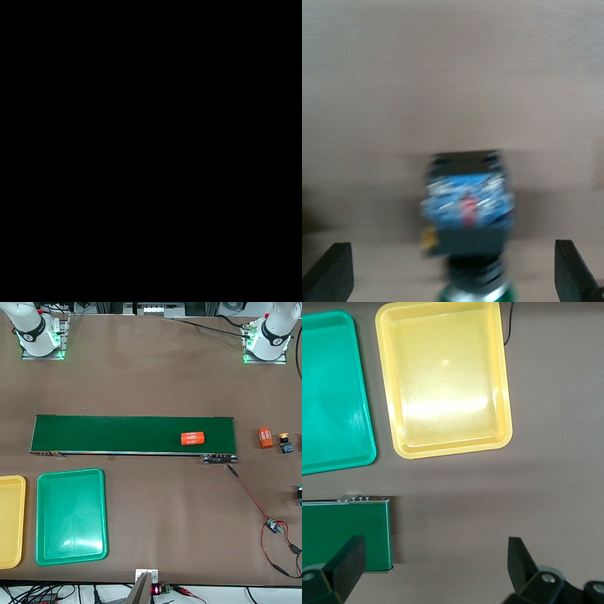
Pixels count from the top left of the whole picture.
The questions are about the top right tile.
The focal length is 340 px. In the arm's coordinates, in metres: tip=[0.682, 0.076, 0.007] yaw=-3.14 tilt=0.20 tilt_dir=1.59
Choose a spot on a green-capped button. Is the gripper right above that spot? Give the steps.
Green-capped button: at (467, 243)
Going straight down, the gripper lands at: (455, 248)
Offset right in the image ≈ 0.006 m
Offset up in the image ≈ 0.011 m
Image right, in the arm's axes = (cos(yaw), sin(yaw)) = (cos(-3.14), sin(-3.14)) = (-1.000, -0.002)
Image up, in the arm's axes = (-sin(yaw), cos(yaw)) = (0.002, -1.000)
Move = offset right × image right + offset up × image up = 0.006 × (-1.000, -0.002) + 0.011 × (0.002, -1.000) = (-0.006, -0.011) m
Goal = tip + move = (0.682, 0.076) + (-0.006, -0.011) = (0.676, 0.065) m
Length of the move = √((-0.006)² + (-0.011)²) = 0.013 m
Lined up (within 0.02 m)? 0.013 < 0.02, so yes
